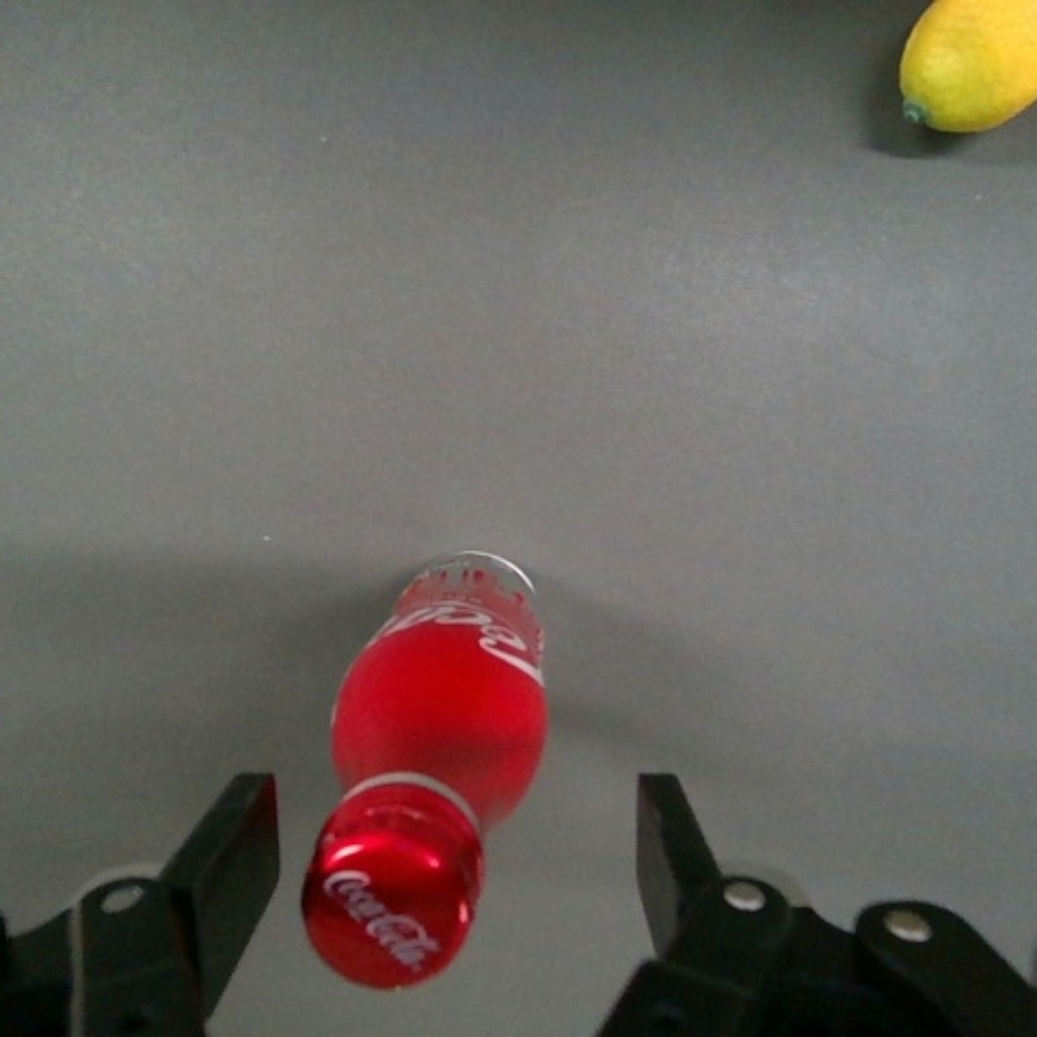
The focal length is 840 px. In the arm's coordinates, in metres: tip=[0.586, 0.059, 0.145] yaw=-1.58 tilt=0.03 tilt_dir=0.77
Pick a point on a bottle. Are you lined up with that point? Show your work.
Bottle: pixel (437, 724)
Where the gripper would land: (445, 805)
Offset right in the picture ≈ -0.002 m
Offset up in the picture ≈ 0.012 m
Picture right, in the arm's axes = (cos(yaw), sin(yaw)) = (cos(-1.58), sin(-1.58)) = (-0.009, -1.000)
Picture up, in the arm's axes = (-sin(yaw), cos(yaw)) = (1.000, -0.009)
Move = offset right × picture right + offset up × picture up = -0.002 × (-0.009, -1.000) + 0.012 × (1.000, -0.009) = (0.012, 0.002) m
Target = tip + move = (0.586, 0.059) + (0.012, 0.002) = (0.598, 0.061) m
Length of the move = √(0.012² + 0.002²) = 0.012 m
Lined up (within 0.02 m)? 0.012 < 0.02, so yes
